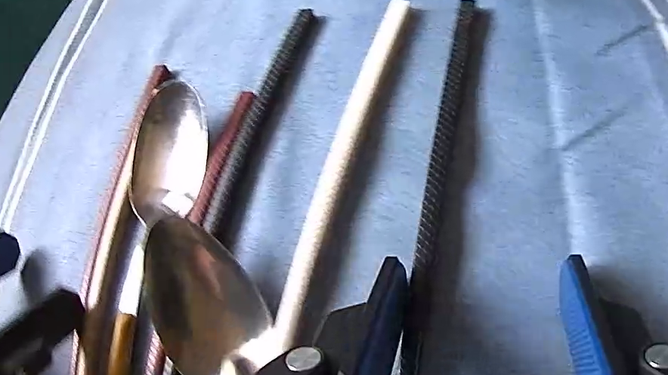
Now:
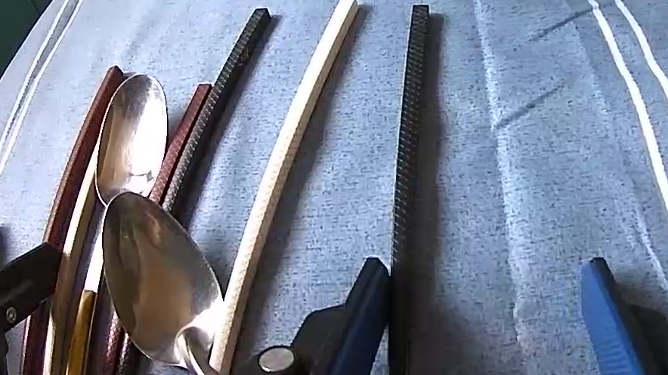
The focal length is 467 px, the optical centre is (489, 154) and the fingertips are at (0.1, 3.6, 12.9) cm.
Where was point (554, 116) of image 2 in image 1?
[620, 141]
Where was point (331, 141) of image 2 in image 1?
[387, 160]
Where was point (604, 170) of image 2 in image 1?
out of view
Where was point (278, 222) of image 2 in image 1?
[331, 246]
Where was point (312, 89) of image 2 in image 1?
[365, 101]
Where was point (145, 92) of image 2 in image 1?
[181, 99]
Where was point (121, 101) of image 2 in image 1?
[155, 107]
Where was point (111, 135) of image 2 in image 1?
[145, 145]
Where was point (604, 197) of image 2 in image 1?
out of view
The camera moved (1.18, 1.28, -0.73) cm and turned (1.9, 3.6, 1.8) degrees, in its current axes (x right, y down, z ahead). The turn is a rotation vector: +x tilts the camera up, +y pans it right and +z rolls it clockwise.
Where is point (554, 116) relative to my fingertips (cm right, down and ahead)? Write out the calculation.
In image 1: (620, 141)
Lens distortion: small
Corrected for the turn = (620, 141) rotated by (-1.9, -3.6, -1.8) degrees = (589, 153)
Shift in y = 153 - 116 = 37 px
Pixels from centre = 153 - 154 = -1 px
Depth = (focal length * move down - pixels from centre * move ahead) / shift = (467 * 1.28 - (-1) * (-0.73)) / 37 = (597.76 - 0.73) / 37 = 597.03 / 37 = 16.1 cm
Right of the camera = (x - centre x) * depth / focal length = (554 - 489) * 16.1 / 467 = 2.2 cm
Down from the camera = (y - centre y) * depth / focal length = (116 - 154) * 16.1 / 467 = -1.3 cm
Offset = (right, down, depth) - fingertips = (2.2, -1.3, 16.1) - (0.1, 3.6, 12.9) = (2.1, -4.9, 3.2) cm
If I closed now, would that point be between the fingertips? no
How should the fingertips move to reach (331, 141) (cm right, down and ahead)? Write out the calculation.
In image 1: (387, 160)
Lens distortion: small
Corrected for the turn = (387, 160) rotated by (-1.9, -3.6, -1.8) degrees = (356, 179)
Shift in y = 179 - 141 = 38 px
Pixels from centre = 179 - 154 = 25 px
Depth = (focal length * move down - pixels from centre * move ahead) / shift = (467 * 1.28 - 25 * (-0.73)) / 38 = (597.76 - (-18.25)) / 38 = 616.01 / 38 = 16.2 cm
Right of the camera ≈ -5.7 cm
Down from the camera ≈ -0.5 cm
Offset = (right, down, depth) - fingertips = (-5.7, -0.5, 16.2) - (0.1, 3.6, 12.9) = (-5.8, -4.1, 3.3) cm
If I closed now, would that point be between the fingertips? no
